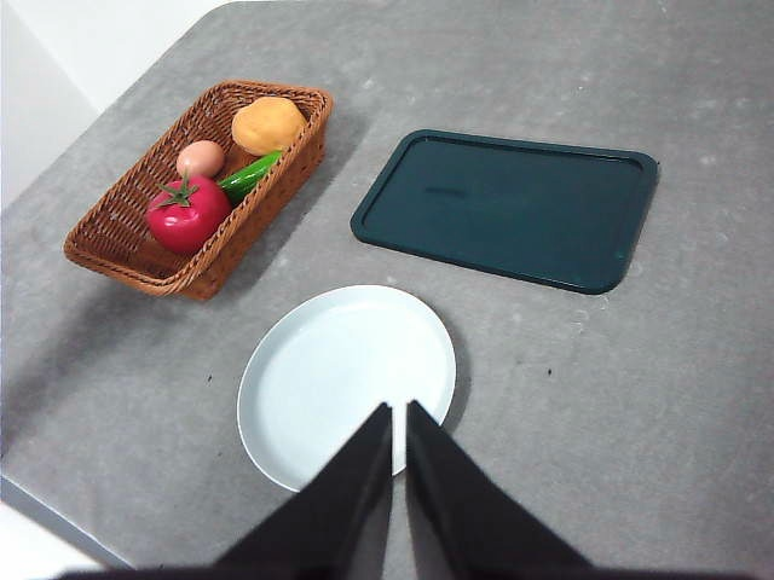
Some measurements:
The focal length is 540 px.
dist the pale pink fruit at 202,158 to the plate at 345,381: 0.33 meters
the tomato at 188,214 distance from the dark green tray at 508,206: 0.31 meters
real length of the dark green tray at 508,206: 0.27 meters
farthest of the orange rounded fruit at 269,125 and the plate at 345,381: the orange rounded fruit
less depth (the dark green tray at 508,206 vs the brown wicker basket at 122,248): the dark green tray
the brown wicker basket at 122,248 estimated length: 0.29 meters
